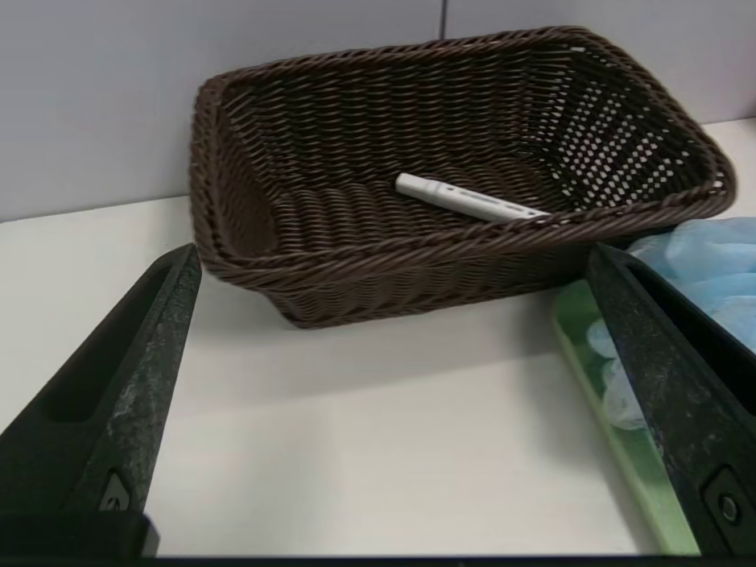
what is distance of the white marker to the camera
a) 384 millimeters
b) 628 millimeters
a
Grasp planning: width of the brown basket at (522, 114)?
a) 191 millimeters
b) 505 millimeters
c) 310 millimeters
a
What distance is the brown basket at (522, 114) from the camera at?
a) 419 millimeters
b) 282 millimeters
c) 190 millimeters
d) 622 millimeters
a
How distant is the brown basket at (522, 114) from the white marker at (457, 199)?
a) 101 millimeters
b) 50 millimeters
a
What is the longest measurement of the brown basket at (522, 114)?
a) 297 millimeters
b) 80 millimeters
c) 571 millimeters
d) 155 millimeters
a
